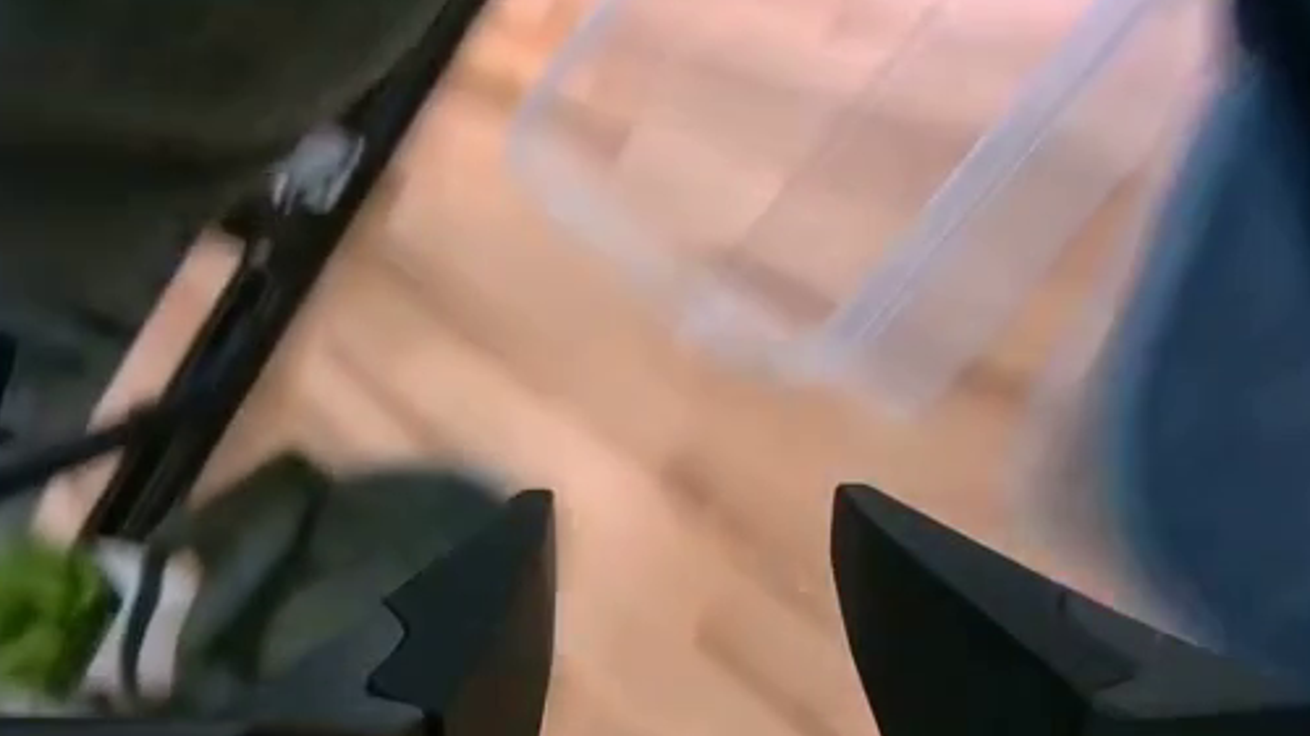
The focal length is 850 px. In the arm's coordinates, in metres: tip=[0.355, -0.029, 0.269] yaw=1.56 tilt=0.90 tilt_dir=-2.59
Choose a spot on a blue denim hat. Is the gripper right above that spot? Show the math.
Blue denim hat: at (1287, 417)
Going straight down, the gripper lands at: (1061, 658)
Gap right in the image ≈ 0.076 m
Gap up in the image ≈ 0.044 m
Image right, in the arm's axes = (cos(yaw), sin(yaw)) = (cos(1.56), sin(1.56)) = (0.011, 1.000)
Image up, in the arm's axes = (-sin(yaw), cos(yaw)) = (-1.000, 0.011)
Move = gap right * image right + gap up * image up = 0.076 * (0.011, 1.000) + 0.044 * (-1.000, 0.011) = (-0.043, 0.076) m
New position = tip + move = (0.355, -0.029) + (-0.043, 0.076) = (0.312, 0.047) m
Length of the move = sqrt((-0.043)^2 + 0.076^2) = 0.087 m
Lined up (within 0.02 m)? 0.087 >= 0.02, so no
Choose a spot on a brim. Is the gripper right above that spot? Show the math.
Brim: at (1287, 470)
Going straight down, the gripper lands at: (1061, 658)
Gap right in the image ≈ 0.073 m
Gap up in the image ≈ 0.032 m
Image right, in the arm's axes = (cos(yaw), sin(yaw)) = (cos(1.56), sin(1.56)) = (0.011, 1.000)
Image up, in the arm's axes = (-sin(yaw), cos(yaw)) = (-1.000, 0.011)
Move = gap right * image right + gap up * image up = 0.073 * (0.011, 1.000) + 0.032 * (-1.000, 0.011) = (-0.031, 0.073) m
New position = tip + move = (0.355, -0.029) + (-0.031, 0.073) = (0.324, 0.044) m
Length of the move = sqrt((-0.031)^2 + 0.073^2) = 0.079 m
Lined up (within 0.02 m)? 0.079 >= 0.02, so no
